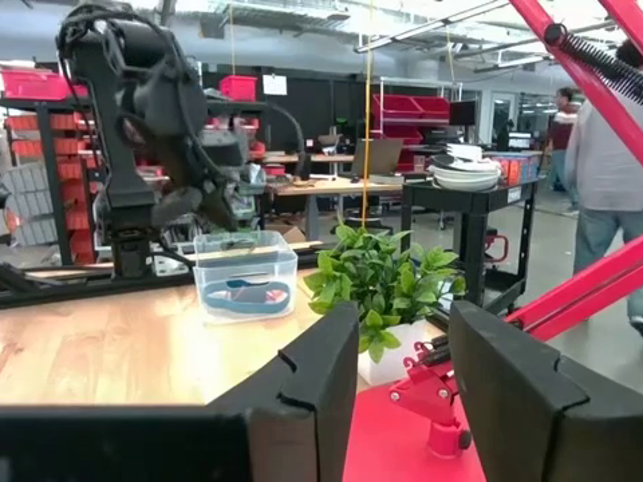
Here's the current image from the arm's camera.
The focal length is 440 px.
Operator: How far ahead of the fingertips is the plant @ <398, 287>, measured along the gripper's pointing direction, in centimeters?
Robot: ~25.8 centimeters
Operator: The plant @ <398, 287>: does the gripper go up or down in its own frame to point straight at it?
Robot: down
